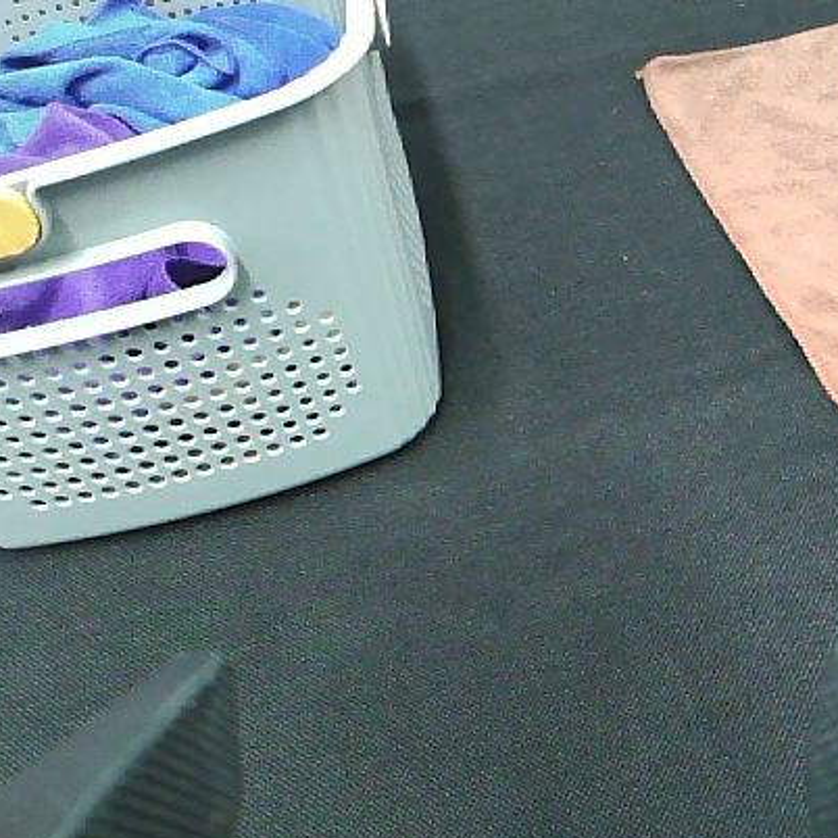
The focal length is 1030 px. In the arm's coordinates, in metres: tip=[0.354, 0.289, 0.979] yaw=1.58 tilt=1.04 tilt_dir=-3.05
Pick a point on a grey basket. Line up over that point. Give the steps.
Grey basket: pixel (280, 397)
Spot straight below the gripper: below the image
Error right in the image ≈ -0.123 m
Error up in the image ≈ 0.231 m
Image right, in the arm's axes = (cos(yaw), sin(yaw)) = (cos(1.58), sin(1.58)) = (-0.009, 1.000)
Image up, in the arm's axes = (-sin(yaw), cos(yaw)) = (-1.000, -0.009)
Move = error right × image right + error up × image up = -0.123 × (-0.009, 1.000) + 0.231 × (-1.000, -0.009) = (-0.230, -0.125) m
Target = tip + move = (0.354, 0.289) + (-0.230, -0.125) = (0.124, 0.164) m
Length of the move = √((-0.230)² + (-0.125)²) = 0.262 m
Lined up to begin with (within 0.02 m)? 0.262 ≥ 0.02, so no
